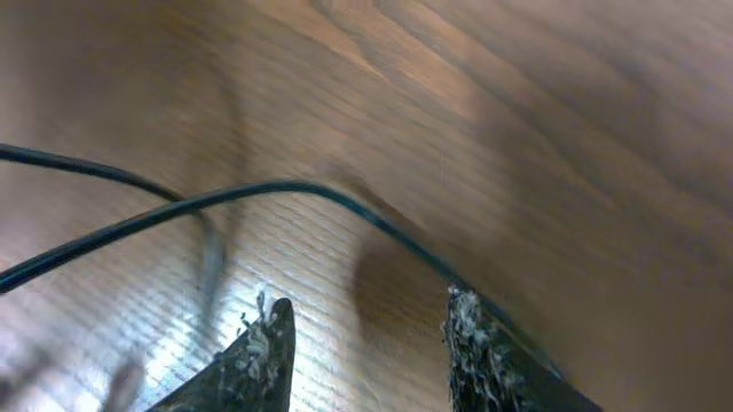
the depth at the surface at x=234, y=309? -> 13.4 cm
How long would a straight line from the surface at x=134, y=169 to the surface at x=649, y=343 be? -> 20.3 cm
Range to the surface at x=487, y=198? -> 14.1 cm
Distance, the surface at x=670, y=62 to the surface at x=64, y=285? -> 25.1 cm
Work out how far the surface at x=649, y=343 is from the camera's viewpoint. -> 13.6 cm
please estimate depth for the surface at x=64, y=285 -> 13.4 cm
